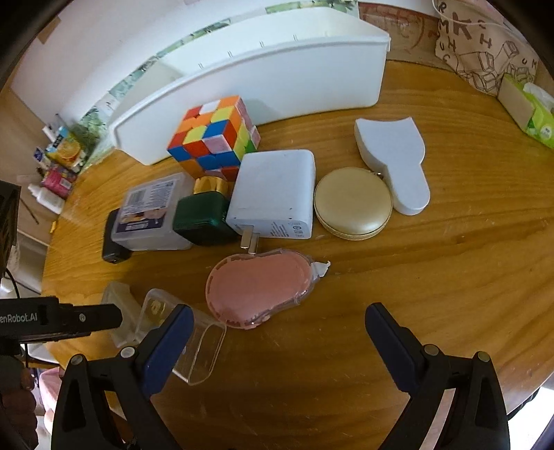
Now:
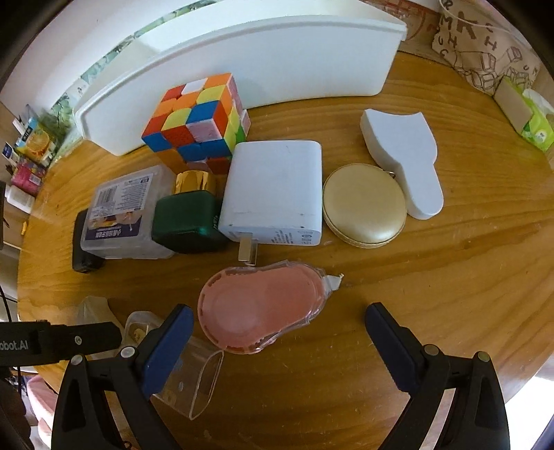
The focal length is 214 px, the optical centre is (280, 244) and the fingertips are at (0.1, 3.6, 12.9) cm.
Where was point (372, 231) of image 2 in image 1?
[357, 224]
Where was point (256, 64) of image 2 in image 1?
[261, 86]
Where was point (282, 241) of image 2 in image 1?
[279, 234]
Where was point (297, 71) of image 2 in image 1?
[297, 90]
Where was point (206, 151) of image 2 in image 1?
[220, 161]
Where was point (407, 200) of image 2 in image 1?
[392, 197]
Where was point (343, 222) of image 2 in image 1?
[331, 217]
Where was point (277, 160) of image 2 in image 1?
[275, 166]
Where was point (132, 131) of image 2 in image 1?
[159, 144]
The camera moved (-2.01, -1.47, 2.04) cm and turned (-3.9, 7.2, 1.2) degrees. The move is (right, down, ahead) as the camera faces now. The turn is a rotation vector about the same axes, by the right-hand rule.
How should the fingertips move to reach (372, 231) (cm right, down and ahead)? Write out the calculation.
Same point in image 1: (357, 224)
Lens distortion: small
With the camera's turn undone = (357, 224) rotated by (3.9, -7.2, -1.2) degrees = (328, 209)
Shift in x = 328 - 372 = -44 px
Pixels from centre = 328 - 280 = 48 px
Depth = (focal length * move right - pixels from centre * move ahead) / shift = (214 * (-2.01) - 48 * 2.04) / (-44) = (-430.14 - 97.92) / (-44) = -528.06 / (-44) = 12.0 cm
Right of the camera: about 5.5 cm
Down from the camera: about -0.8 cm
Offset = (right, down, depth) - fingertips = (5.5, -0.8, 12.0) - (0.1, 3.6, 12.9) = (5.4, -4.4, -0.9) cm
Between the fingers? no
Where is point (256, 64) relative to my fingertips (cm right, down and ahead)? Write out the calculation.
Same point in image 1: (261, 86)
Lens distortion: significant, but it mostly cancels in the depth
With the camera's turn undone = (261, 86) rotated by (3.9, -7.2, -1.2) degrees = (228, 59)
Shift in x = 228 - 256 = -28 px
Pixels from centre = 228 - 280 = -52 px
Depth = (focal length * move right - pixels from centre * move ahead) / shift = (214 * (-2.01) - (-52) * 2.04) / (-28) = (-430.14 - (-106.08)) / (-28) = -324.06 / (-28) = 11.6 cm
Right of the camera: about -1.8 cm
Down from the camera: about -13.4 cm
Offset = (right, down, depth) - fingertips = (-1.8, -13.4, 11.6) - (0.1, 3.6, 12.9) = (-1.9, -17.0, -1.3) cm
Between the fingers? no
